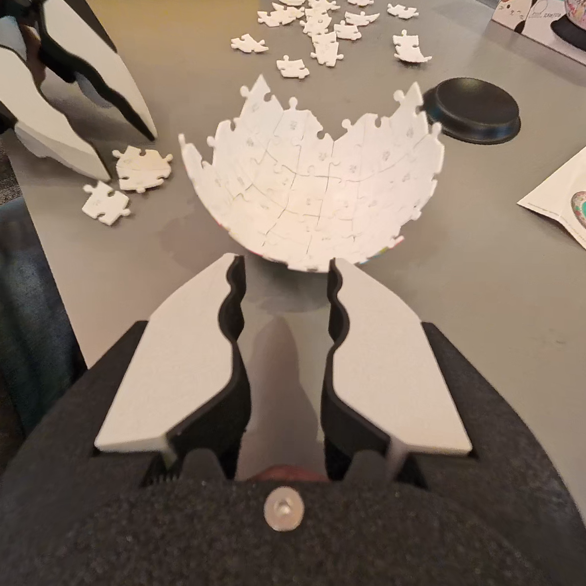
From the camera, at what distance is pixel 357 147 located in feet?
0.681

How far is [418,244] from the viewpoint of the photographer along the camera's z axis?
0.220 metres

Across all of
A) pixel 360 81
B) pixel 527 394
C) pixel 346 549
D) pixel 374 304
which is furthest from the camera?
pixel 360 81

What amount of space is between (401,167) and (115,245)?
18.3cm

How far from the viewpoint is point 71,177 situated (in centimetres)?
23.0

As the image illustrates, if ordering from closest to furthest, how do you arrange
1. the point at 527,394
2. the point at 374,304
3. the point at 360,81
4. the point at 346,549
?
the point at 346,549 → the point at 374,304 → the point at 527,394 → the point at 360,81

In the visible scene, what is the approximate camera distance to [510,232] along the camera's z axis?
9.04 inches

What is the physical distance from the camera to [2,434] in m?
0.203

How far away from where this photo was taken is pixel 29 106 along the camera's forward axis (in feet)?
0.612

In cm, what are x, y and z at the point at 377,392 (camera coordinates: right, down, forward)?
(1.9, 2.2, 7.3)

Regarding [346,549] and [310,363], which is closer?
[346,549]

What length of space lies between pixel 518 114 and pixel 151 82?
33.4 centimetres

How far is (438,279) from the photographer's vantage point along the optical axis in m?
0.207

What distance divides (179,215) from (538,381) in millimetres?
239

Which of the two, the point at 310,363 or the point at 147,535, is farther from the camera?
the point at 310,363

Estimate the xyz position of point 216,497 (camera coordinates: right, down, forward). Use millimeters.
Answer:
(-12, 32, 51)

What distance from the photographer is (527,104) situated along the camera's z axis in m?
0.311

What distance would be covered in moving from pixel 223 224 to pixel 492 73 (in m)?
0.361

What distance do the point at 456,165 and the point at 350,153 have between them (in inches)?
4.29

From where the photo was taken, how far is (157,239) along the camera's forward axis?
0.686 ft

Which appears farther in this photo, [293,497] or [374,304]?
[374,304]

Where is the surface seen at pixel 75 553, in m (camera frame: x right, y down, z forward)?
(-0.030, 0.036, 0.045)

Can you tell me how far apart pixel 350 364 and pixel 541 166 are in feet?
0.966
